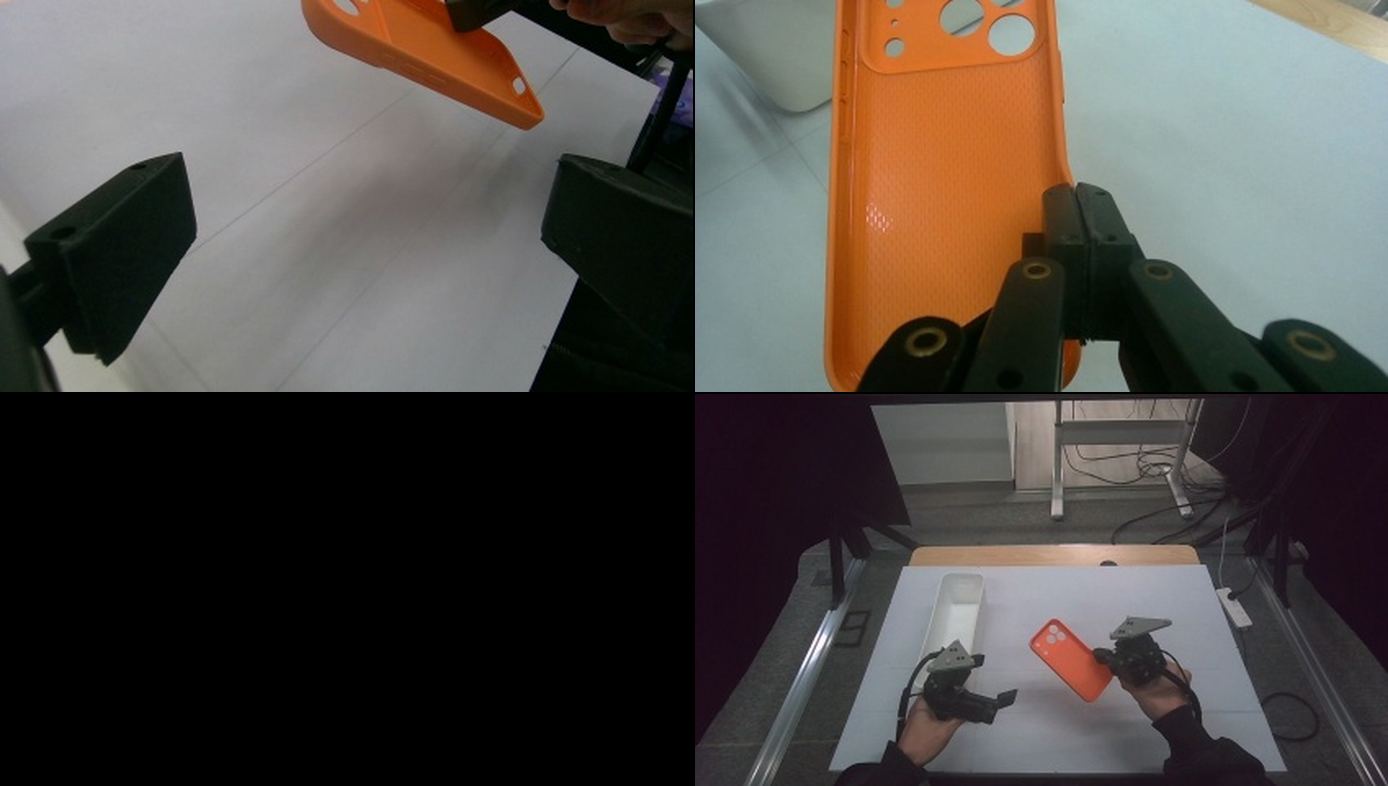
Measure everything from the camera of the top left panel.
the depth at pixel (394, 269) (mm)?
about 231 mm
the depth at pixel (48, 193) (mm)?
about 215 mm
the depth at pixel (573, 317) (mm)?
about 247 mm
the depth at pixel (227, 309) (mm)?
about 198 mm
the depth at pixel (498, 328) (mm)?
about 222 mm
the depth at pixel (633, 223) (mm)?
about 65 mm
